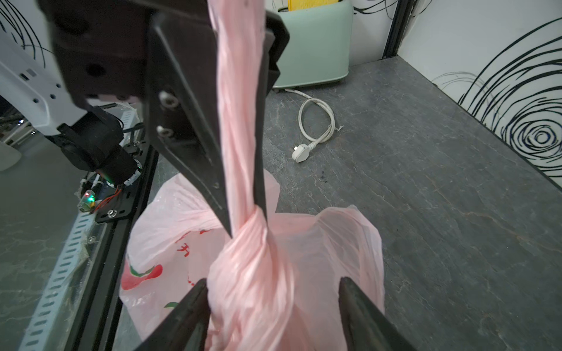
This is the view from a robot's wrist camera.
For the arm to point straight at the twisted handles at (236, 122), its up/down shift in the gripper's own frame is 0.07 metres up.
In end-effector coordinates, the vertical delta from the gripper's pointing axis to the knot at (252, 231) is 0.04 metres up.
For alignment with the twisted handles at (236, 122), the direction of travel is left.
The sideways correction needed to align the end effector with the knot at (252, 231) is 0.01 metres left.
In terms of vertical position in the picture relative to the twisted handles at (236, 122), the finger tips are further down.
